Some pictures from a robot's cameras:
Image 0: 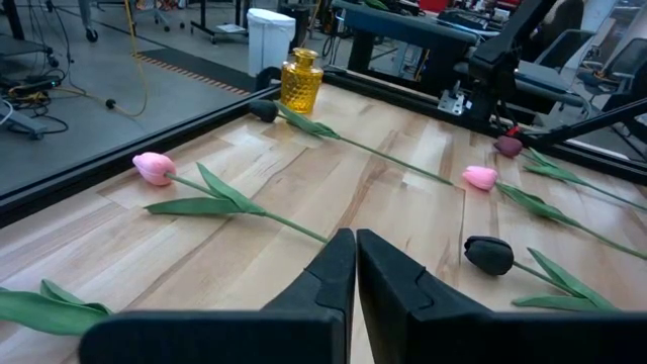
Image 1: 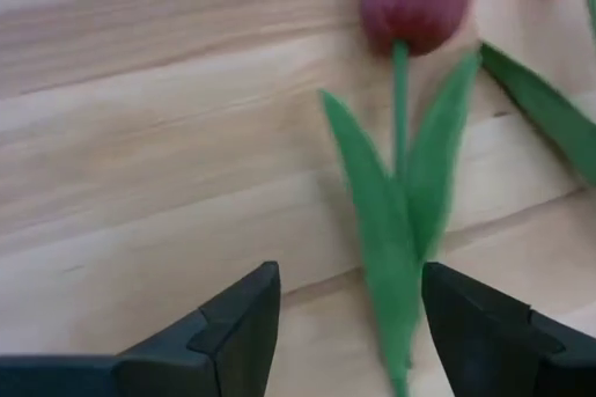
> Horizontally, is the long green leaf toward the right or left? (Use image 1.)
right
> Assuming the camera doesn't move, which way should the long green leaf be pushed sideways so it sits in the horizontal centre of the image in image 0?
right
